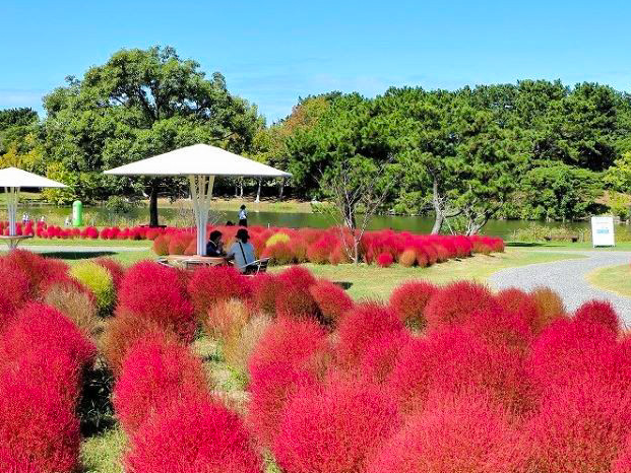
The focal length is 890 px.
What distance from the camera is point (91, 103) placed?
153 feet

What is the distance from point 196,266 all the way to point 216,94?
32.2 meters

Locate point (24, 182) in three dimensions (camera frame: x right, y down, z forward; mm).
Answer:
(-8819, -1614, 28189)

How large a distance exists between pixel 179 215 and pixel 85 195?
48.2ft

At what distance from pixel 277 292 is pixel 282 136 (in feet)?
204

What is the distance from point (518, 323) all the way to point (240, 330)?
3.24m

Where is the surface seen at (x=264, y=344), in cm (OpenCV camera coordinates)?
(-45, 98, 801)

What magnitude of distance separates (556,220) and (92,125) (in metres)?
25.0

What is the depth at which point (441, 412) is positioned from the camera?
14.9ft

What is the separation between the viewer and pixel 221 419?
5138mm

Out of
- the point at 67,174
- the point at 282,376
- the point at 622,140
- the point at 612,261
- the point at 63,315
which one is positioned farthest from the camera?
the point at 622,140

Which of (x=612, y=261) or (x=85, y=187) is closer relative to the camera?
(x=612, y=261)

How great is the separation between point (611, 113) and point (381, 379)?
71793mm

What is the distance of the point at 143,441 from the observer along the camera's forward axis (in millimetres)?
5021

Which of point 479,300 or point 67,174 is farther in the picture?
point 67,174

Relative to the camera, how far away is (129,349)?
27.1ft

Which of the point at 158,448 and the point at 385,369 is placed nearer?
the point at 158,448

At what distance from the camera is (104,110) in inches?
1816

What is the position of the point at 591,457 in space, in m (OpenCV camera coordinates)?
(1.51, 1.20, 4.65)

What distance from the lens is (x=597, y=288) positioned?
18.6 metres

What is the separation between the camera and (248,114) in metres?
51.7

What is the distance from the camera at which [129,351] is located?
7686 millimetres

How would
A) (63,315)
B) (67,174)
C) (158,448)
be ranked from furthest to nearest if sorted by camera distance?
(67,174)
(63,315)
(158,448)
